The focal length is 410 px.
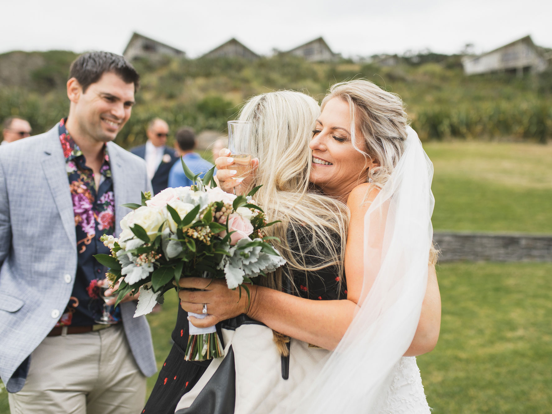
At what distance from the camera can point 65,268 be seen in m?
2.45

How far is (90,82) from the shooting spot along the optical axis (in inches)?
108

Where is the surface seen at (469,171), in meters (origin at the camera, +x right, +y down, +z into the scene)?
(8.43, -1.54, 17.79)

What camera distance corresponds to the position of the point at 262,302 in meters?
1.68

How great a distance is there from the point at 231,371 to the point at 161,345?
13.5 feet

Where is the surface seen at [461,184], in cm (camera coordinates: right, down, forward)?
(722, -87, 1591)

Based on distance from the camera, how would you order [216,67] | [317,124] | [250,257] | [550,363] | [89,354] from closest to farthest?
[250,257]
[317,124]
[89,354]
[550,363]
[216,67]

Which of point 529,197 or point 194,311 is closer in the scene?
point 194,311

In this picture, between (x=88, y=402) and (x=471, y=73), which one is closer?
(x=88, y=402)

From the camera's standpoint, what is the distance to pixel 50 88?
49.2m

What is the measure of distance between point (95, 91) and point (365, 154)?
186 centimetres

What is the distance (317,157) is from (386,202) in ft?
1.46

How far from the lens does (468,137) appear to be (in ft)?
79.7

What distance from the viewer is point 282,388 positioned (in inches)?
62.6

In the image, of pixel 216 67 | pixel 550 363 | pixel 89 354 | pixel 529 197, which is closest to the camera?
pixel 89 354

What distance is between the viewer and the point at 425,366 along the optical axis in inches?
200

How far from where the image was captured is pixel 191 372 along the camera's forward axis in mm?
1810

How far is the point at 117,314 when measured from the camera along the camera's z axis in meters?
2.66

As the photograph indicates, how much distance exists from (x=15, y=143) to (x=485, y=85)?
5188cm

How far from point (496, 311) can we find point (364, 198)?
241 inches

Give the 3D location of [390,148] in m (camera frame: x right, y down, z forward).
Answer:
(0.58, -0.30, 2.07)

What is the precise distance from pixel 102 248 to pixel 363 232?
173 centimetres

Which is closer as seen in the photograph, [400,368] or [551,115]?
[400,368]
